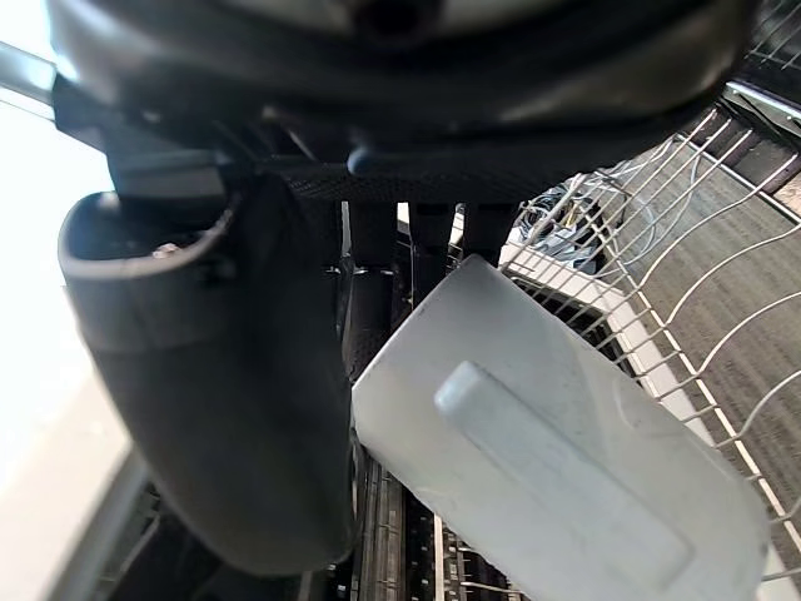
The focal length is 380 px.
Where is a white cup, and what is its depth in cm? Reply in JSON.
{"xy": [551, 501], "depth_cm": 8.9}
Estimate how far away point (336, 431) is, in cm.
7.0
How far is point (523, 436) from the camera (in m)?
0.09
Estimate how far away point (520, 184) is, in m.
0.07
